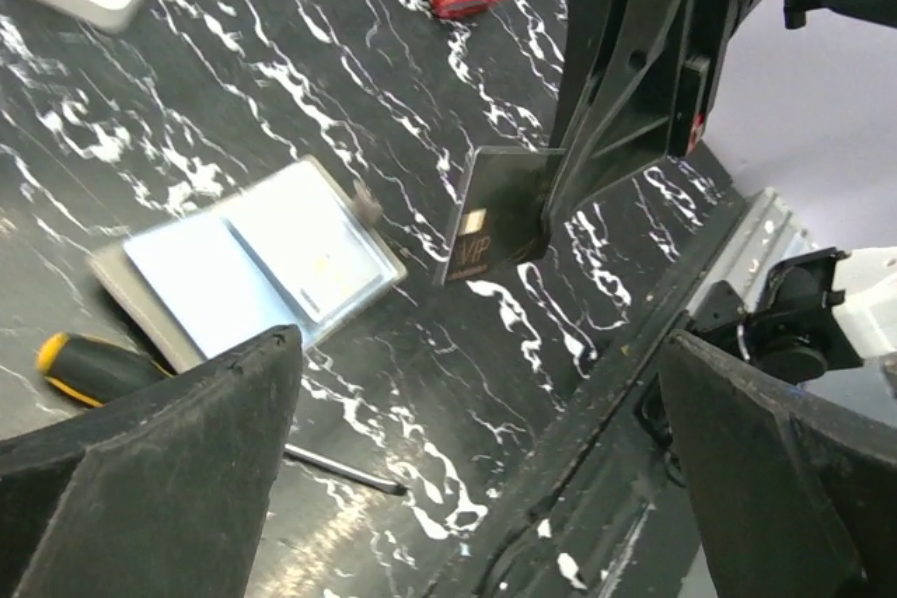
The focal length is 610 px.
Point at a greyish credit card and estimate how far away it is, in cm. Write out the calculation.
Location: (496, 237)
Edges: (490, 270), (519, 148)
Span in the image = sqrt((519 - 490)^2 + (270 - 148)^2) = 125 px
Actual span ≈ 5.1 cm
Depth = focal length * actual span / span in the image = 610 * 5.1 / 125 = 24.9 cm
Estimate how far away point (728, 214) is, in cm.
67.1
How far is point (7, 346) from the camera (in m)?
0.29
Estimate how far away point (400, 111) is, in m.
0.47
